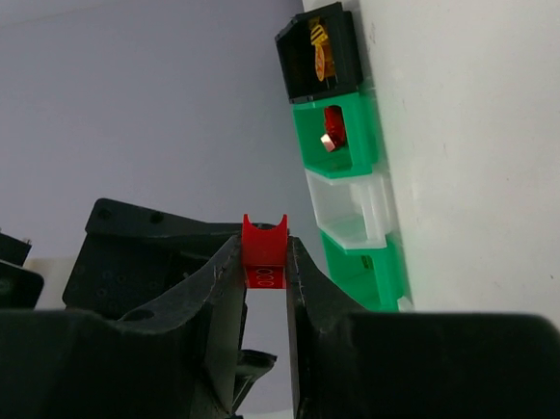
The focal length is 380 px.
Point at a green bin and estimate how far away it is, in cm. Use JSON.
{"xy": [363, 150], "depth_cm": 55.1}
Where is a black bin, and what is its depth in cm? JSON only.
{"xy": [290, 59], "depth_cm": 66.5}
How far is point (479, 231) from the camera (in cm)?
39.9
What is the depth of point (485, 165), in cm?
36.2
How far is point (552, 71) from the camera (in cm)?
26.8
